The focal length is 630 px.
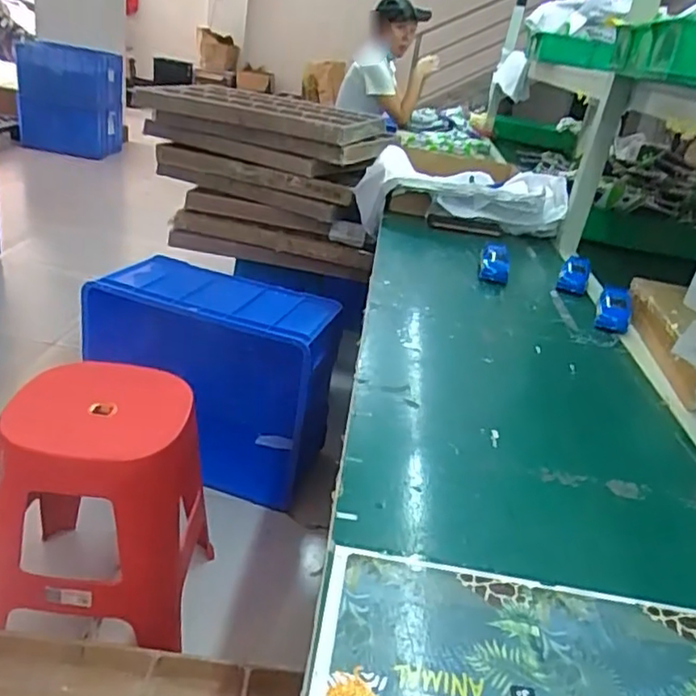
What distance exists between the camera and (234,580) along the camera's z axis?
1.528 meters

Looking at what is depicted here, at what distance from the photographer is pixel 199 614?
1492mm

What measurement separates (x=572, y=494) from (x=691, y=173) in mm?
1159

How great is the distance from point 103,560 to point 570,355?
1.218 meters

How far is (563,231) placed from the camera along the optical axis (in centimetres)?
138.8

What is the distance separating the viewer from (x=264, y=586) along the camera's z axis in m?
1.517

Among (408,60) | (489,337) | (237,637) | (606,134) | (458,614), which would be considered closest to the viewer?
(458,614)

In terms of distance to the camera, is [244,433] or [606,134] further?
[244,433]

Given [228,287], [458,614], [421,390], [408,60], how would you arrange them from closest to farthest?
[458,614] → [421,390] → [228,287] → [408,60]

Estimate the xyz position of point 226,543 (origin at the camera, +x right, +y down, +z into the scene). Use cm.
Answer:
(-30.1, 48.5, 156.2)

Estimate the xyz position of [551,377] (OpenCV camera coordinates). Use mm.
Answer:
(266, 39, 824)

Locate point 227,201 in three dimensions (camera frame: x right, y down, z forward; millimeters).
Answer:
(-378, -459, 1974)

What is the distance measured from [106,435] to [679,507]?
854 millimetres

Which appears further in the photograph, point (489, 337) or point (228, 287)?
point (228, 287)

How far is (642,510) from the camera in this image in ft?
1.970

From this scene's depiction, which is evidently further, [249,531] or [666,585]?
[249,531]

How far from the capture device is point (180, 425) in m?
1.092

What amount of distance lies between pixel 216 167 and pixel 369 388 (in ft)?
4.689

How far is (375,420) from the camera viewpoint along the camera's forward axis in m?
0.699

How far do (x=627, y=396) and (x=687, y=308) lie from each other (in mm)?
255

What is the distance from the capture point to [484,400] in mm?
751

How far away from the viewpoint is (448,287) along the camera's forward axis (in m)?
1.069

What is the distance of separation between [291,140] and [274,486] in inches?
40.69
